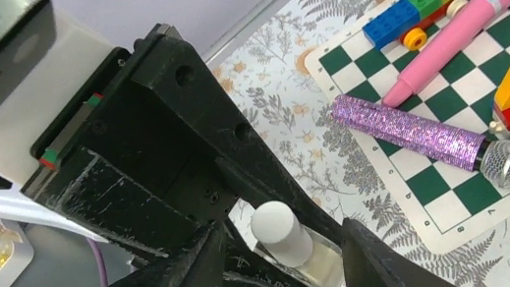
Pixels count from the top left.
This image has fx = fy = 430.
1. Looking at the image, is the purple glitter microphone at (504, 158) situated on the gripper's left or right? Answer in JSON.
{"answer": "right"}
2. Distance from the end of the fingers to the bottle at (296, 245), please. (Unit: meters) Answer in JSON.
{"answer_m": 0.008}
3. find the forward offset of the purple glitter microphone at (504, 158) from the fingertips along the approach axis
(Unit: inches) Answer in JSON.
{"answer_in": 7.8}
